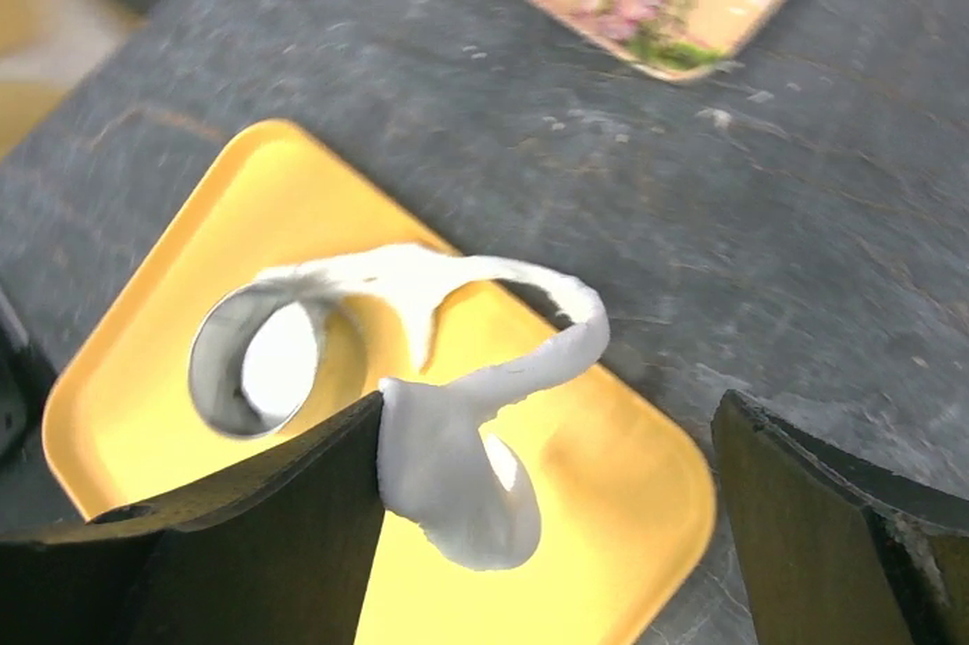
After spinning the image half a turn, is the white dough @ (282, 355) on the right-hand side? Yes.
To grab the white dough, should the gripper move toward the left or right side of the image? Left.
